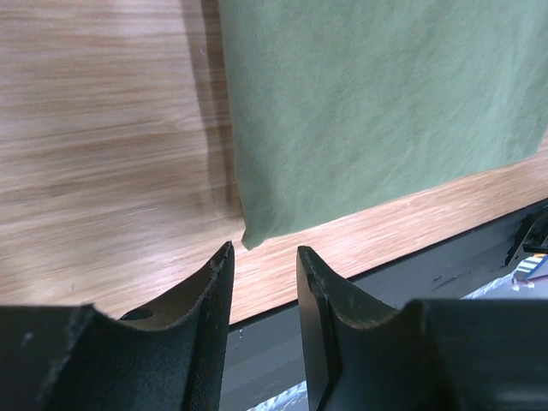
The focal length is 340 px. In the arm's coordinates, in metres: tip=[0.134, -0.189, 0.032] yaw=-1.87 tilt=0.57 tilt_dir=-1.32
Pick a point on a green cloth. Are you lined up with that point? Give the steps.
Green cloth: at (368, 103)
Going straight down, the gripper lands at: (260, 240)
Error right in the picture ≈ 0.057 m
Error up in the picture ≈ 0.053 m
Picture right, in the arm's axes = (cos(yaw), sin(yaw)) = (cos(-1.87), sin(-1.87)) = (-0.295, -0.956)
Picture up, in the arm's axes = (-sin(yaw), cos(yaw)) = (0.956, -0.295)
Move = error right · picture right + error up · picture up = 0.057 · (-0.295, -0.956) + 0.053 · (0.956, -0.295) = (0.034, -0.070) m
Goal = tip + move = (0.134, -0.189) + (0.034, -0.070) = (0.168, -0.259) m
Length of the move = √(0.034² + (-0.070)²) = 0.078 m
Lined up (within 0.02 m)? 0.078 ≥ 0.02, so no
